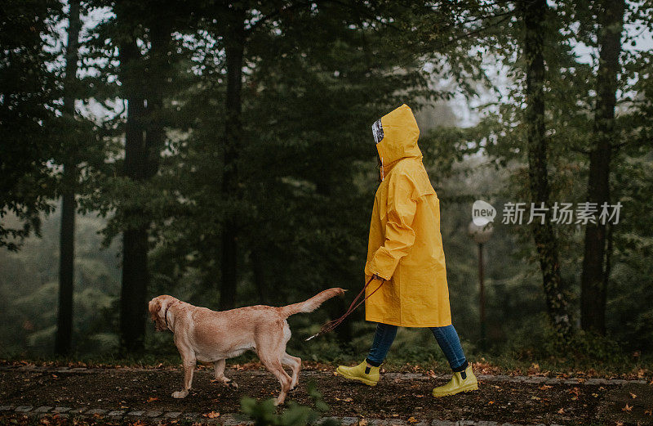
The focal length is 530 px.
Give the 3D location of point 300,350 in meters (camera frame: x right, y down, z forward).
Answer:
(-0.55, 2.93, 11.29)

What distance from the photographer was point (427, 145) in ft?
33.8

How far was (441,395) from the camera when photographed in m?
4.44

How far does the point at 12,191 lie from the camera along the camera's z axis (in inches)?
345

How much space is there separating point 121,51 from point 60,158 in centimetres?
256

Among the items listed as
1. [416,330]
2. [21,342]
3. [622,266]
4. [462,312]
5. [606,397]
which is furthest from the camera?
[21,342]

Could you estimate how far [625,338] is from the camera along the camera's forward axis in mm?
13359

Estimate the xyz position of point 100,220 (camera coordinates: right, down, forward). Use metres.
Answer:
(-11.89, 0.39, 27.81)

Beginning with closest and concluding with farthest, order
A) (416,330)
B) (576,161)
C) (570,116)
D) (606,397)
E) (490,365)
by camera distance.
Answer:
(606,397) < (490,365) < (570,116) < (576,161) < (416,330)

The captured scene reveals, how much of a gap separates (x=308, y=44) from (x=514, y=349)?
6741 mm

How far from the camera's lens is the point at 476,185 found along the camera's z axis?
853 inches

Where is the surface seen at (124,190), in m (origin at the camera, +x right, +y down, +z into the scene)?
(-3.50, -0.40, 9.15)

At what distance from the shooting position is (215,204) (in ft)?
31.1

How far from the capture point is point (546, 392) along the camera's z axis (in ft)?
15.1

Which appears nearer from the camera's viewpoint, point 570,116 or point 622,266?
point 570,116

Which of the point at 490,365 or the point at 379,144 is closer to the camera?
the point at 379,144

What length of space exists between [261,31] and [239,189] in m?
3.14

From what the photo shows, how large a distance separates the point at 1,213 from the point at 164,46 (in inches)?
163

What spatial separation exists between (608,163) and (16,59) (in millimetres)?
9801

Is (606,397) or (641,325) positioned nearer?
(606,397)

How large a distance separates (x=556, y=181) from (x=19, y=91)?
8.91 meters

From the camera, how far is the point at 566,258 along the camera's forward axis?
38.3 ft

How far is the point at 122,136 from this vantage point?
11.3 metres
